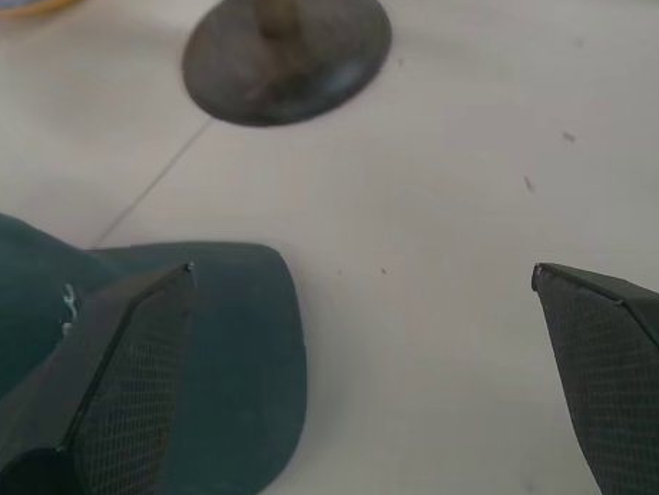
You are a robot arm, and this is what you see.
does point (x=237, y=116) sit further than 200 millimetres away from the lens

yes

Depth to point (x=80, y=436), please. (in mm) Digits only.

59

How far into the scene is point (x=536, y=184), counting from the camera, in mm? Digits only.

310

For this image, determine the depth of point (x=158, y=217). (in mm) Digits only.

344

